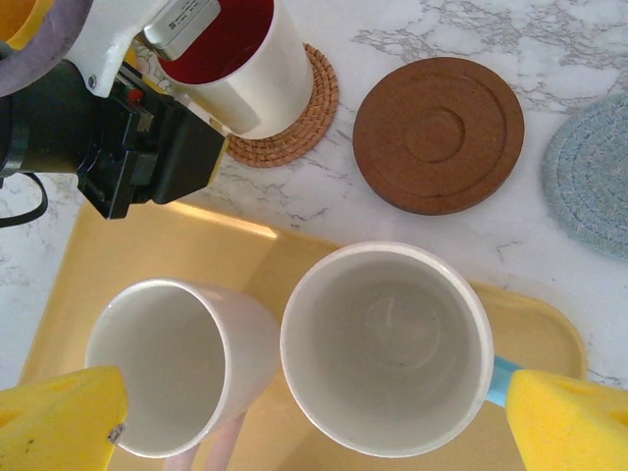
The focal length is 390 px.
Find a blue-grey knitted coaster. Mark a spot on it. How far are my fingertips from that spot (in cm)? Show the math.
Where the fingertips would meet: at (316, 387), depth ≈ 9.3 cm
Blue-grey knitted coaster: at (585, 164), depth ≈ 23.1 cm
Forward = object depth - fingertip depth = 23.1 - 9.3 = 13.8 cm
Right of the fingertips ≈ 16.4 cm
Down from the fingertips ≈ -8.1 cm
Distance = √(forward² + right² + down²) = √(13.8² + 16.4² + (-8.1)²) = 22.9 cm
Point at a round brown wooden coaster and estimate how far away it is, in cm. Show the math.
Position in the image: (439, 128)
Edge pixels: (353, 136), (523, 136)
Size in the image = 523 - 353 = 170 px
Real size ≈ 10.8 cm
Depth = focal length × real size / size in the image = 390 × 10.8 / 170 = 24.8 cm
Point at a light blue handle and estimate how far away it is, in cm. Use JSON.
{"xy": [504, 368], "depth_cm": 15.0}
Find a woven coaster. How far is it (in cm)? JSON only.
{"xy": [285, 147], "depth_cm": 29.2}
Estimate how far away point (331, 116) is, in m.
0.286
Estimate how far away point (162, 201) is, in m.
0.228
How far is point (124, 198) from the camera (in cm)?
20.0
